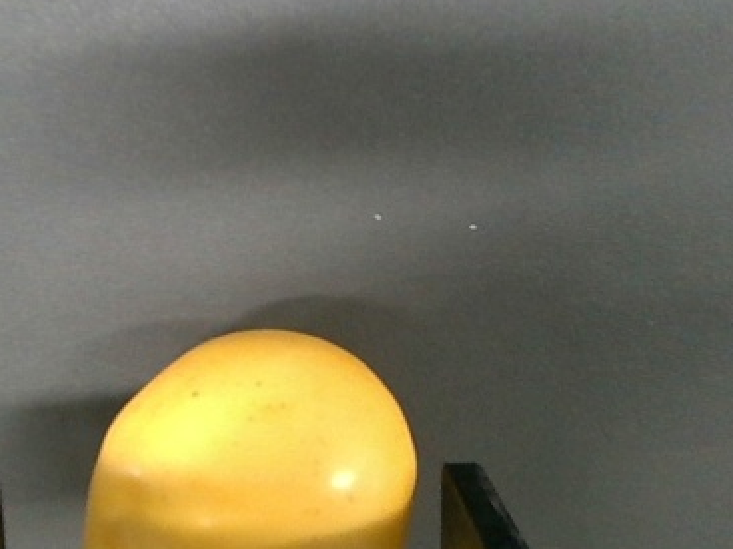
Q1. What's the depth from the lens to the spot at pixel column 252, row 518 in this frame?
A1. 5.1 inches.

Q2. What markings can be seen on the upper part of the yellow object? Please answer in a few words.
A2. A few small dark specks

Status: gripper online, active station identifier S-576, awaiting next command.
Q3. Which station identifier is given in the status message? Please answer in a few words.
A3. Station identifier S-576

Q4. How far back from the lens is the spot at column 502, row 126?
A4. 6.3 inches.

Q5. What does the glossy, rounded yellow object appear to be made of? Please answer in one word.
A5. Plastic

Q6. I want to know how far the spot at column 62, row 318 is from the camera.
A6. 6.5 inches.

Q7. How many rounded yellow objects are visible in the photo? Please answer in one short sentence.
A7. There is one rounded yellow object.

